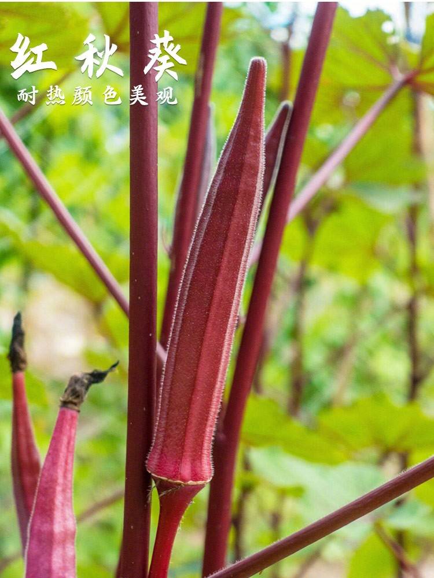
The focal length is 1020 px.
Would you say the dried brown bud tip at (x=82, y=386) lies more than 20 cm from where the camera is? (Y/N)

Y

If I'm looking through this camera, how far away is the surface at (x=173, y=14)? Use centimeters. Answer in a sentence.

I'd say 48.0 cm.

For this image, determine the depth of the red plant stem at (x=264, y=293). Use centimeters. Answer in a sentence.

I'd say 33.2 cm.

